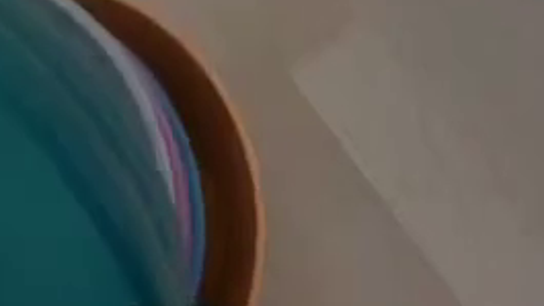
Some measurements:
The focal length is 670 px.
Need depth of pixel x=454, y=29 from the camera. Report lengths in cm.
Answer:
The camera is separated from pixel x=454, y=29 by 34.1 cm.
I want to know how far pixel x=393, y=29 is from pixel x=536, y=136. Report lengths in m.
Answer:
As the crow flies, pixel x=393, y=29 to pixel x=536, y=136 is 0.081 m.
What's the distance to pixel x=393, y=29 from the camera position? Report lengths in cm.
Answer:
In camera coordinates, pixel x=393, y=29 has a depth of 33.7 cm.
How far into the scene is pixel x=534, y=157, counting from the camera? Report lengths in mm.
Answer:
The camera sees pixel x=534, y=157 at a depth of 332 mm.
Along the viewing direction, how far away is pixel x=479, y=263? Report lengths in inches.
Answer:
The camera is separated from pixel x=479, y=263 by 12.5 in.
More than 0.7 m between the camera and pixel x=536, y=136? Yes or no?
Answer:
no
